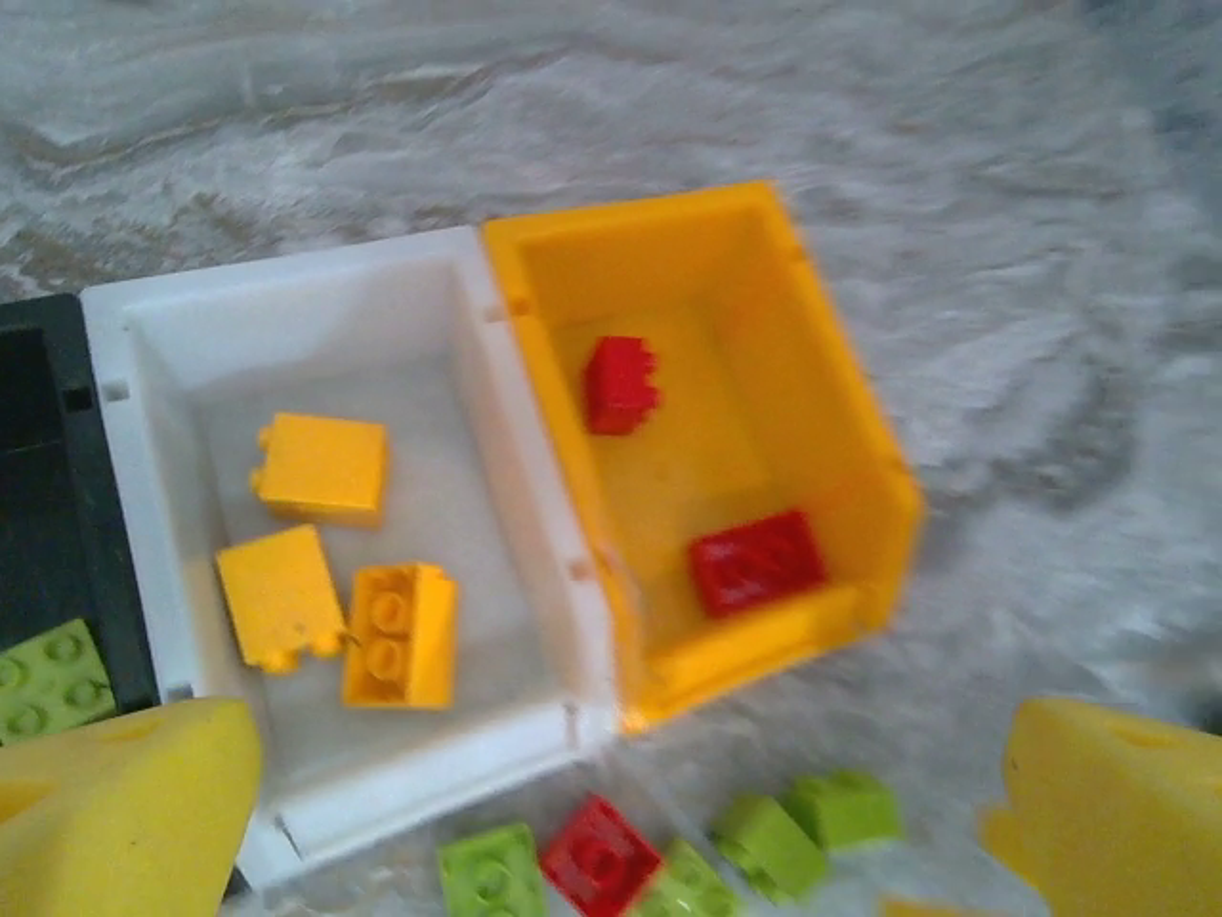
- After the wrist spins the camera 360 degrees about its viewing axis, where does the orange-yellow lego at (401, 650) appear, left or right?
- left
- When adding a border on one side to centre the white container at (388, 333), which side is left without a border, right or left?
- right
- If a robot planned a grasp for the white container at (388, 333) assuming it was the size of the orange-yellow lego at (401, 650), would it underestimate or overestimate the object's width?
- underestimate
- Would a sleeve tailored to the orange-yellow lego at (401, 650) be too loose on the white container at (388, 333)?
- no
